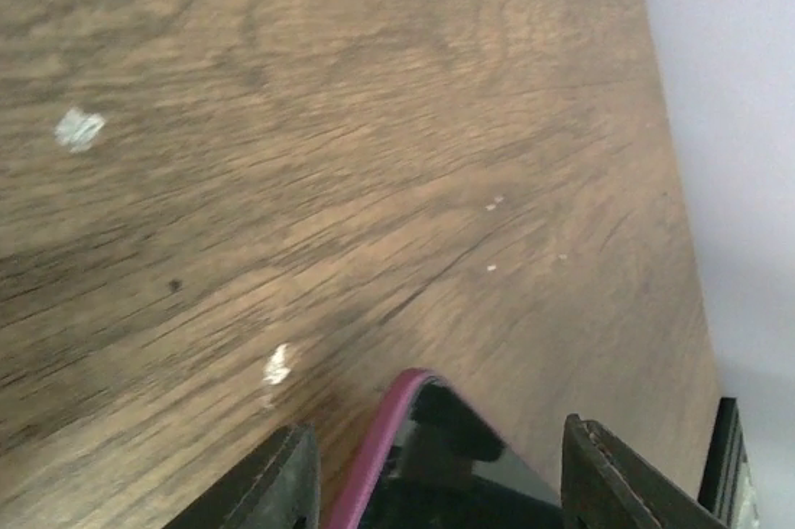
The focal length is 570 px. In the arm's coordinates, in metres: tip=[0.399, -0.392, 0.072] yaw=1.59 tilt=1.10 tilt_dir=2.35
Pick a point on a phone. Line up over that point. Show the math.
Phone: at (441, 509)
Going straight down, the gripper lands at: (237, 439)
Offset right in the image ~ 0.048 m
Offset up in the image ~ -0.021 m
Image right, in the arm's axes = (cos(yaw), sin(yaw)) = (cos(1.59), sin(1.59)) = (-0.019, 1.000)
Image up, in the arm's axes = (-sin(yaw), cos(yaw)) = (-1.000, -0.019)
Move = offset right * image right + offset up * image up = 0.048 * (-0.019, 1.000) + (-0.021) * (-1.000, -0.019) = (0.020, 0.048) m
Target = tip + move = (0.399, -0.392) + (0.020, 0.048) = (0.419, -0.344) m
Length of the move = sqrt(0.020**2 + 0.048**2) = 0.052 m
Lined up to begin with (within 0.02 m)? 0.052 >= 0.02, so no
